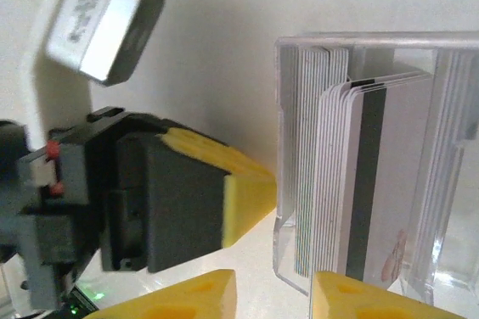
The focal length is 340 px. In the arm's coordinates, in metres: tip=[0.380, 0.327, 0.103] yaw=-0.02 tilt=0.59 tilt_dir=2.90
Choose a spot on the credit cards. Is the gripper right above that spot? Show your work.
Credit cards: pixel (339, 181)
Where the gripper would land: (317, 241)
Error right in the picture ~ 0.006 m
Error up in the picture ~ 0.023 m
Picture right, in the arm's axes = (cos(yaw), sin(yaw)) = (cos(-0.02), sin(-0.02)) = (1.000, -0.020)
Picture up, in the arm's axes = (-sin(yaw), cos(yaw)) = (0.020, 1.000)
Move = error right * picture right + error up * picture up = 0.006 * (1.000, -0.020) + 0.023 * (0.020, 1.000) = (0.006, 0.023) m
Target = tip + move = (0.380, 0.327) + (0.006, 0.023) = (0.386, 0.350) m
Distance to move = sqrt(0.006**2 + 0.023**2) = 0.024 m
Lined up (within 0.02 m)? 0.024 >= 0.02, so no
